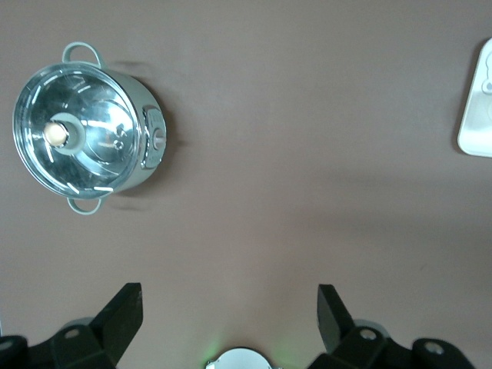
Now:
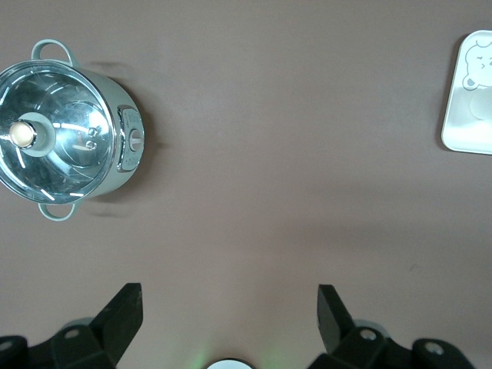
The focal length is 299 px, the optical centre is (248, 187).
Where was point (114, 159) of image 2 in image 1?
[139, 157]
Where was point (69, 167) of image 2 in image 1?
[96, 163]
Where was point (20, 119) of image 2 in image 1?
[53, 119]
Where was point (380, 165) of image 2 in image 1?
[394, 167]
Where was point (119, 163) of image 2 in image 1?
[143, 161]
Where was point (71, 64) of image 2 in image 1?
[99, 66]
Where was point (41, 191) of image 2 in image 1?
[69, 186]
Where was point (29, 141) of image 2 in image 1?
[62, 140]
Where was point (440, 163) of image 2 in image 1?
[455, 166]
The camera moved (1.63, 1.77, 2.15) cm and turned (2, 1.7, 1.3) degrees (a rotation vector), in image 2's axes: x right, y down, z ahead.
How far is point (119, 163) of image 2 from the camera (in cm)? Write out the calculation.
In image 1: (143, 161)
Lens distortion: small
Corrected for the turn = (143, 161) rotated by (-2, -1.7, -1.3) degrees = (133, 174)
Disparity in x = 133 - 119 = 14 px
Pixels from centre = 133 - 248 = -115 px
Depth = (focal length × move right - pixels from centre × move ahead) / disparity = (299 × 1.63 - (-115) × 2.15) / 14 = (487.37 - (-247.25)) / 14 = 734.62 / 14 = 52.5 cm
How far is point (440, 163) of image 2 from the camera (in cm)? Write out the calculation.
In image 1: (455, 166)
Lens distortion: small
Corrected for the turn = (455, 166) rotated by (-2, -1.7, -1.3) degrees = (441, 172)
Disparity in y = 172 - 163 = 9 px, too small to triangulate
Estimated depth ≈ 59.6 cm
